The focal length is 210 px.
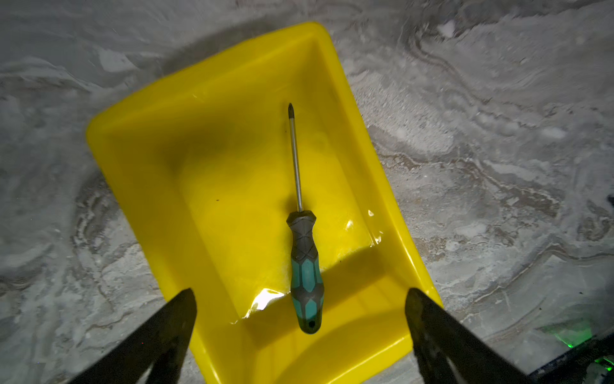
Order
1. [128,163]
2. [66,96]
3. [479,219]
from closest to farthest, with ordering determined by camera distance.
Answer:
[128,163] → [66,96] → [479,219]

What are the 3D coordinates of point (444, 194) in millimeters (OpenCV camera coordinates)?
(166, 12, 252)

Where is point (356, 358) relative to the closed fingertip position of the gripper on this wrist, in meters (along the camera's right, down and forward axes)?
(0.042, 0.075, 0.072)

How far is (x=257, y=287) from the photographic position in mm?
227

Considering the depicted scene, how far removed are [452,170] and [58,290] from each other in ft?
1.43

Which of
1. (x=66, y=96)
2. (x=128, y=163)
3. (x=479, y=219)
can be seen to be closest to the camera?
(x=128, y=163)

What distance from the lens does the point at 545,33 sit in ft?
0.88

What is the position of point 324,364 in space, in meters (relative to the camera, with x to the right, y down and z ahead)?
(0.017, 0.137, 0.175)

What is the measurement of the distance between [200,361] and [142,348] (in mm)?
118

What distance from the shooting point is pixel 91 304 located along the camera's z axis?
0.21m

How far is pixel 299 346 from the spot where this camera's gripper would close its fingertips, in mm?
143

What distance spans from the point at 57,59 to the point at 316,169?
0.28 meters

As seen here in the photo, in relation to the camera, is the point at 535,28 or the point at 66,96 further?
the point at 535,28

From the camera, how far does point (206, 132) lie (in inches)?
8.64

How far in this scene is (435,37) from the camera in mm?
252

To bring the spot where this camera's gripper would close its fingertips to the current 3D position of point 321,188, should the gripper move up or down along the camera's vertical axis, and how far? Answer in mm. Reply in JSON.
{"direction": "up", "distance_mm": 46}

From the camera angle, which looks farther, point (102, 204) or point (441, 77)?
point (441, 77)

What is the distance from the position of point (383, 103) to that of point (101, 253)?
332 mm

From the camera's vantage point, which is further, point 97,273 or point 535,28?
point 535,28

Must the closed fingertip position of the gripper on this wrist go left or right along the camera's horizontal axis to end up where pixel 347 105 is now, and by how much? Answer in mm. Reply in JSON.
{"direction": "right", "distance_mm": 34}

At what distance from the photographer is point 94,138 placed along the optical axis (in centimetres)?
14.8

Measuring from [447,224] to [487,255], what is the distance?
2.47 inches

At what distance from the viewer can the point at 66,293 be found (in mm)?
211

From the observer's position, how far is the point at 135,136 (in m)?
0.17

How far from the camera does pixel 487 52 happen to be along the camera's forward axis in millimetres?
259

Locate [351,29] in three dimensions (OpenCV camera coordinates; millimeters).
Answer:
(54, -163, 242)

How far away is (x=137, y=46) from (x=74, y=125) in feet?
0.32
